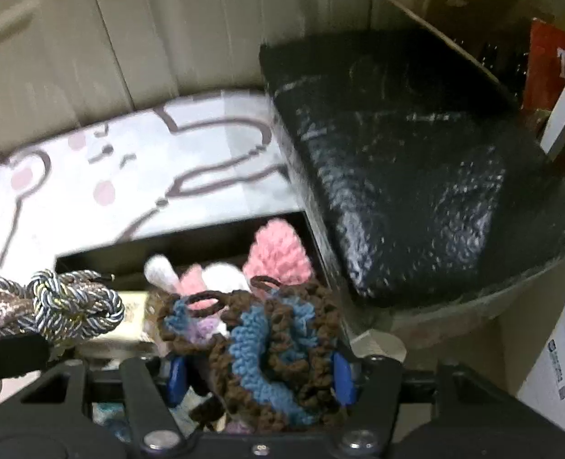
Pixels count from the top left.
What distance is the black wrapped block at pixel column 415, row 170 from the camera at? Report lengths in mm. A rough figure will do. Close to 243 millimetres.
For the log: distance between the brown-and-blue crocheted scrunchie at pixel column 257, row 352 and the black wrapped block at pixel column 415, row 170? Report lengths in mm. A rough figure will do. I get 199 millimetres.
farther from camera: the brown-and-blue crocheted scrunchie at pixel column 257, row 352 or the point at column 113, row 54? The point at column 113, row 54, it's more distant.
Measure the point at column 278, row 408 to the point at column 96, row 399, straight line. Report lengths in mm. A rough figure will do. Just about 54 millimetres.
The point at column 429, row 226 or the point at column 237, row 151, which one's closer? That would be the point at column 429, row 226.
